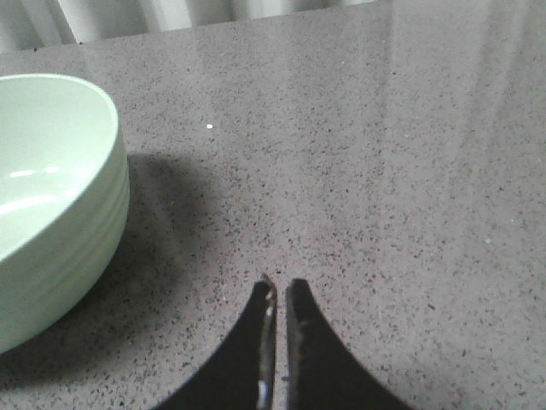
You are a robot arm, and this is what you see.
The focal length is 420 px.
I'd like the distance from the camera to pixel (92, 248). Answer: 20.4 cm.
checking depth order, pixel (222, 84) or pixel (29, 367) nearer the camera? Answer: Pixel (29, 367).
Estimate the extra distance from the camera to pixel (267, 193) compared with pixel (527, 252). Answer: 6.3 cm.
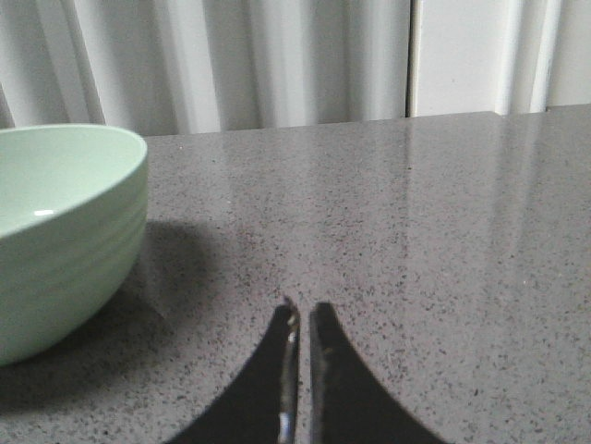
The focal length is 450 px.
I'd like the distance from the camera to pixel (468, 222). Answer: 36.2 cm.
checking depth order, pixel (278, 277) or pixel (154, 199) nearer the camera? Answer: Pixel (278, 277).
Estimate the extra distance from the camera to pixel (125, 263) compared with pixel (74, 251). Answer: 4.3 cm.
